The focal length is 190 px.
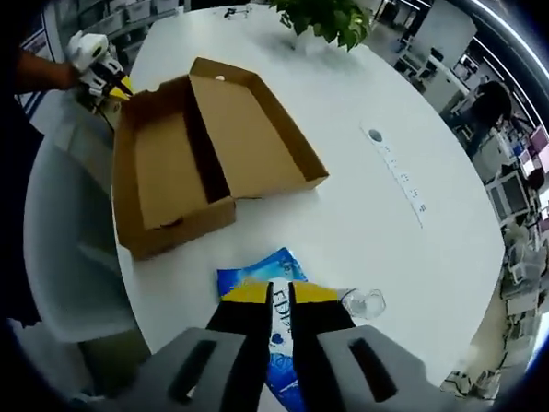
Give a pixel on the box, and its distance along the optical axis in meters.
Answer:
(168, 168), 0.310 meters

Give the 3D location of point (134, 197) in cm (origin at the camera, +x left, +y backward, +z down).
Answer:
(23.0, -25.9, -1.1)

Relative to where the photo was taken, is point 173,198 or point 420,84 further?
point 420,84

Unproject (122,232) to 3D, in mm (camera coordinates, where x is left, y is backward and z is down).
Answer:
(185, -182, 35)

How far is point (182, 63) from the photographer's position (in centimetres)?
45.6

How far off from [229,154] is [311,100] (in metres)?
0.313

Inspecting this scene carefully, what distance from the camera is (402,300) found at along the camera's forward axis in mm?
270

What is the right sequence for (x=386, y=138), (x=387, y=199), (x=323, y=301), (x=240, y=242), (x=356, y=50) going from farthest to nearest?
(x=356, y=50) > (x=386, y=138) > (x=387, y=199) > (x=240, y=242) > (x=323, y=301)

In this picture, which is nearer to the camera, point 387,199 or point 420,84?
point 387,199

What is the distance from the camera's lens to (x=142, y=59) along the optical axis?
1.542ft

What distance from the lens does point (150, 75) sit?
424 millimetres

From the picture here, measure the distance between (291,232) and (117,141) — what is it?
32.5 cm

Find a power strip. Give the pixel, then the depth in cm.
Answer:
[398,172], 38.2 cm

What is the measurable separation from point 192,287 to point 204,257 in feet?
0.161

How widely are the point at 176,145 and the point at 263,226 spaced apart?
231mm

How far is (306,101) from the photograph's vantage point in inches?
16.82

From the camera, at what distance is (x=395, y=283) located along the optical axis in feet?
0.928

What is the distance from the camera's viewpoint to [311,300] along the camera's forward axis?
0.088m

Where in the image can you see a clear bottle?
[366,303]

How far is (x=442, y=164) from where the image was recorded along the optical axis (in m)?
0.435
